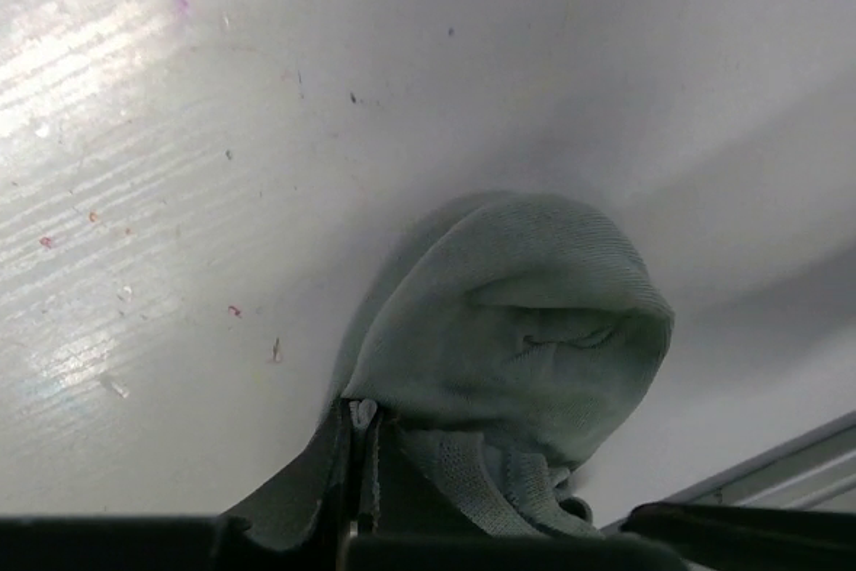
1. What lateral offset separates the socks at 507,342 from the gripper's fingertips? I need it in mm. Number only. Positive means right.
36
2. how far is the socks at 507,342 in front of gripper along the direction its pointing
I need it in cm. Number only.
1.4
